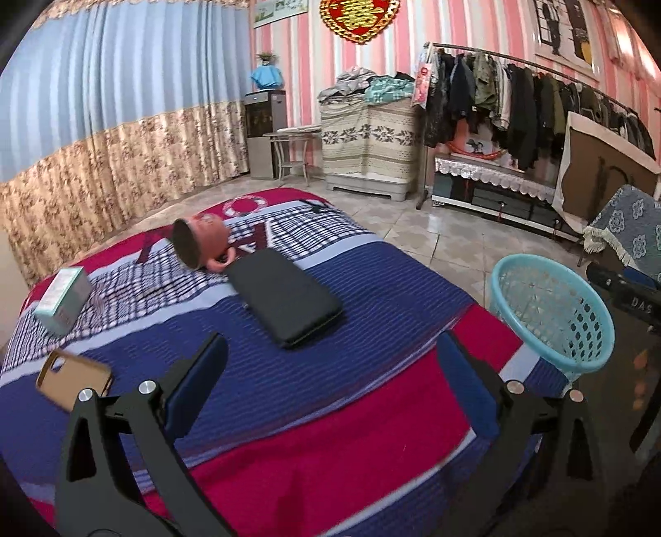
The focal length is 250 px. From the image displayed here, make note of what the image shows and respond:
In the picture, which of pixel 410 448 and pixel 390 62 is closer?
pixel 410 448

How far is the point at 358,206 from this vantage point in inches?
74.83

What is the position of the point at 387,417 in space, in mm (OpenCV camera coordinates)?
(45, 119, 168)

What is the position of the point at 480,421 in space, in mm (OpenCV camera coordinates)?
(49, 52, 61)

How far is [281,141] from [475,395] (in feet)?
8.908

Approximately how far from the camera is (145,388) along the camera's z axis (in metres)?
0.059

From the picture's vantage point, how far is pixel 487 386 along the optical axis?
6.4 cm

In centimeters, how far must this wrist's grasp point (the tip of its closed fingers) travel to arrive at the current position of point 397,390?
10.5

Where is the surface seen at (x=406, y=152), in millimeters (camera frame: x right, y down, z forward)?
(589, -850, 1776)

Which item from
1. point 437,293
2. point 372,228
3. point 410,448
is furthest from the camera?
point 372,228

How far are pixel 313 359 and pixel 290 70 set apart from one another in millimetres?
2998

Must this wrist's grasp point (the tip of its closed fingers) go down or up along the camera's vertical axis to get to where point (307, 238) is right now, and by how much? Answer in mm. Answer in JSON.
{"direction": "up", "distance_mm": 72}

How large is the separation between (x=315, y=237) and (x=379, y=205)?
164.1 cm

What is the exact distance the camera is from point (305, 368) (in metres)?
0.210

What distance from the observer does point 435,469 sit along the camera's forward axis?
128 mm

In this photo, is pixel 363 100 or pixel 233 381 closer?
pixel 233 381

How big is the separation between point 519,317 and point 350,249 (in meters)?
0.383

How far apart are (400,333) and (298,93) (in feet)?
9.439

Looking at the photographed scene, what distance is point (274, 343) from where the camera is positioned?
0.765 feet

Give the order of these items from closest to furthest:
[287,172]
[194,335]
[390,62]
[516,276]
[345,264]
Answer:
[194,335], [345,264], [516,276], [390,62], [287,172]

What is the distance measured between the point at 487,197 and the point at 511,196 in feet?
0.692

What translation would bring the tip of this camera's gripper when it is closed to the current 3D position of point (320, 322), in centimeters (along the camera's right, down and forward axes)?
(-0.9, 2.3, 11.2)

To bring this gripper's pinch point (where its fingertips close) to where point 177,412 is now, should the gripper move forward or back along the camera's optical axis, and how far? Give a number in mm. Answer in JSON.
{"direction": "back", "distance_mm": 72}

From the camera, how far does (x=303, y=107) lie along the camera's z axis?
7.903 ft

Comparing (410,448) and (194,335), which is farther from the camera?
(194,335)

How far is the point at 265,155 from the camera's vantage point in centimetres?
257.5

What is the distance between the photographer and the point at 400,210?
1.831 metres
